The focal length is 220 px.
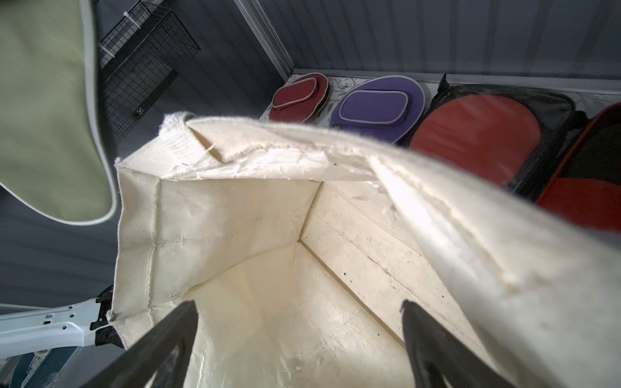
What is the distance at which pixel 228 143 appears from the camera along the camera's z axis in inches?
4.46

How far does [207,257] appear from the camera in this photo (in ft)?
0.848

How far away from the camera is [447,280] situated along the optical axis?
7.7cm

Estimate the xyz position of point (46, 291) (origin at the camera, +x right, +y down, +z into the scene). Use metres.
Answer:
(-0.696, 0.256, 0.593)

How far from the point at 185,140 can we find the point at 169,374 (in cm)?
9.9

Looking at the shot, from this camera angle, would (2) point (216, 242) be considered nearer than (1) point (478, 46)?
Yes

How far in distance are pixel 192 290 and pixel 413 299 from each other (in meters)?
0.278

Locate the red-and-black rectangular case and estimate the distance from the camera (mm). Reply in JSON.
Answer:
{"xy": [477, 134], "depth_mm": 326}

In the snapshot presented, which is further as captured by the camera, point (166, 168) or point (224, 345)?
point (224, 345)

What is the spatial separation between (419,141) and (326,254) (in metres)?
0.240

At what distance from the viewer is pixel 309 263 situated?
371 millimetres

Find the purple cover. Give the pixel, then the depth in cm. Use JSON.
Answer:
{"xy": [379, 107], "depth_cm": 46.1}

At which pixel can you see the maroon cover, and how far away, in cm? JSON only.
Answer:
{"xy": [299, 94], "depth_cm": 59.8}

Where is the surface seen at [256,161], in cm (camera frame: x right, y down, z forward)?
(-2.4, -1.5, 11.6)

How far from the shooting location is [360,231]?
34.1cm

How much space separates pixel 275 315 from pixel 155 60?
1.984 feet

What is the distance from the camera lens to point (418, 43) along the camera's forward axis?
0.434 meters

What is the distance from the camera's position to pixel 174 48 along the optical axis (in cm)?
56.1

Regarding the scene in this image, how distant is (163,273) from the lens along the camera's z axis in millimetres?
216

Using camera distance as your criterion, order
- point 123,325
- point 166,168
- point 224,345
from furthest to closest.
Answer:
point 224,345 → point 123,325 → point 166,168
